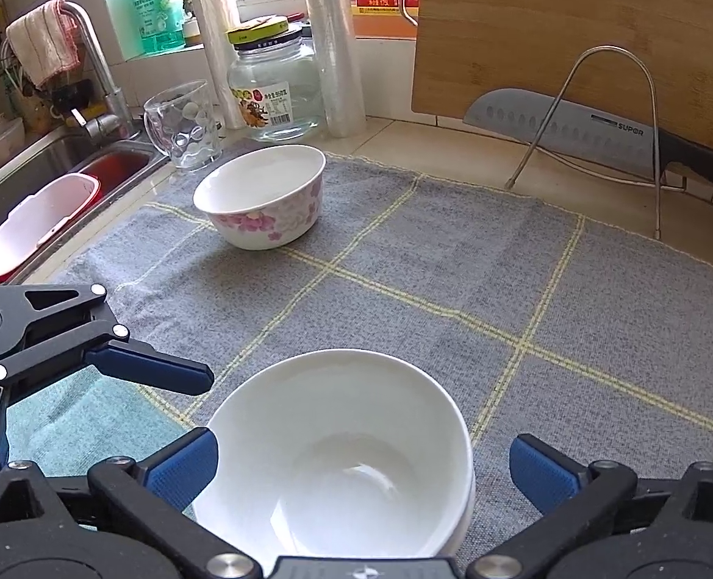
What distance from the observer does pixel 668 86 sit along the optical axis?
28.8cm

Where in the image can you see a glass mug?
[182, 122]

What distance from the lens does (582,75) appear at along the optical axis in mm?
323

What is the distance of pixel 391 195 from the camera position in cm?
40.7

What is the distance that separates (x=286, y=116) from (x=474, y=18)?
24.9cm

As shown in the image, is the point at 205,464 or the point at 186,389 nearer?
the point at 205,464

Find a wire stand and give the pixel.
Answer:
(593,125)

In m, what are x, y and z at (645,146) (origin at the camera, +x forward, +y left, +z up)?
(0.312, -0.240, 0.125)

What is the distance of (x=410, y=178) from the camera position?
1.367 feet

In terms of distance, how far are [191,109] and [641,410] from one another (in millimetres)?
511

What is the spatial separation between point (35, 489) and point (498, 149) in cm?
49.2

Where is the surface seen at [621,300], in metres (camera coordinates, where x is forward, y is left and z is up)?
(0.287, -0.190, -0.005)

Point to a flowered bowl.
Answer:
(261, 194)

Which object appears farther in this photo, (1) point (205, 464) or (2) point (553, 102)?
(2) point (553, 102)

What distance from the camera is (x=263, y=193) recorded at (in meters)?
0.406

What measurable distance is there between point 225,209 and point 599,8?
0.372 metres

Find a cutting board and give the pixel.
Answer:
(606, 27)

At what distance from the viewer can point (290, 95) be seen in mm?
496

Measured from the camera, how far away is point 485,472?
21.6 centimetres

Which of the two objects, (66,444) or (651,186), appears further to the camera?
(651,186)

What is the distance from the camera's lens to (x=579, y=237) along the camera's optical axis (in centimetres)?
34.1
